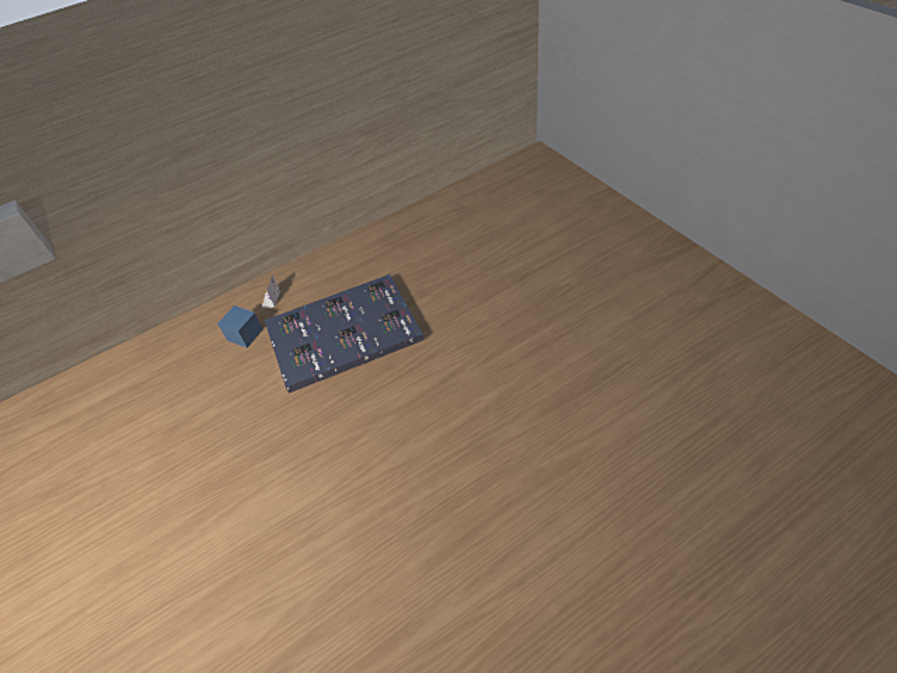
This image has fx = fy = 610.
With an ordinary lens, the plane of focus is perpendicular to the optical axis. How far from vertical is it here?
Approximately 50 degrees
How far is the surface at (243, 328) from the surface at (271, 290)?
Approximately 106 millimeters
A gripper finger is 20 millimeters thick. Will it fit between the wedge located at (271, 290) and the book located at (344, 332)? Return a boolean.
True
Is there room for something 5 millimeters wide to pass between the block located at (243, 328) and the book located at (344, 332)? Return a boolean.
True
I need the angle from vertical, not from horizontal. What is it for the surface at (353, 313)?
Approximately 90 degrees
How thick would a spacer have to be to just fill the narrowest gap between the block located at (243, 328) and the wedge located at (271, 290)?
Approximately 45 millimeters
